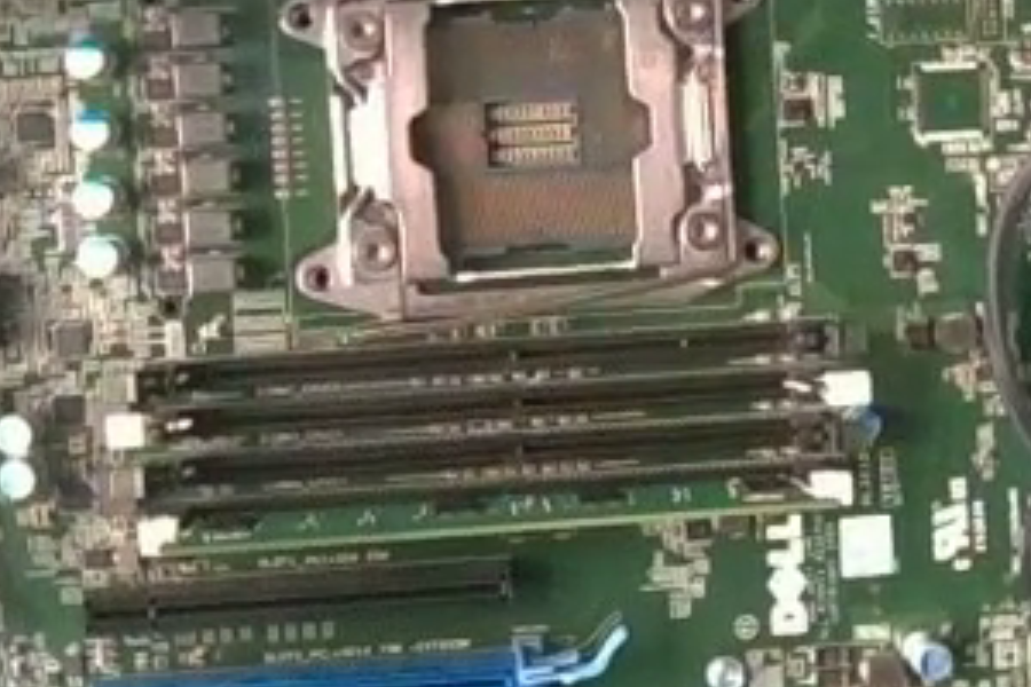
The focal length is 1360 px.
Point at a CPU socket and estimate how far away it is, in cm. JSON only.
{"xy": [534, 101], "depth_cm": 29.0}
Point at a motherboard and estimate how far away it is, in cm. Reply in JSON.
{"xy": [410, 173], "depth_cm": 28.3}
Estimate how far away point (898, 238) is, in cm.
29.6
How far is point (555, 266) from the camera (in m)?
0.29
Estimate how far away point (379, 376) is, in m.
0.29
